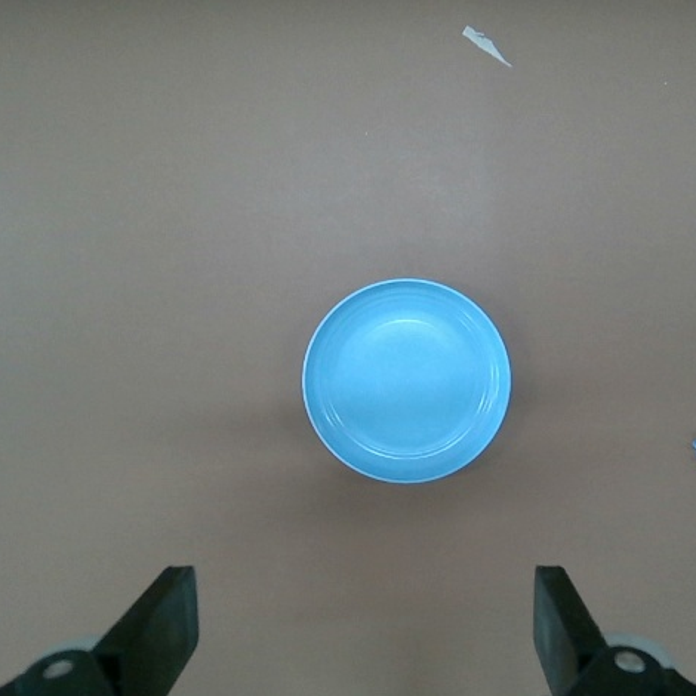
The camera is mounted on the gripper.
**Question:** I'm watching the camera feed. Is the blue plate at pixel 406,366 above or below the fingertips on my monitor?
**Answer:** above

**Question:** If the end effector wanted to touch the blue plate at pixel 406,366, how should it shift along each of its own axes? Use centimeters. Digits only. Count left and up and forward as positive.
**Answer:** [-1.3, 2.3, 40.2]

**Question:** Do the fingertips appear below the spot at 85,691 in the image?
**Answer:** no

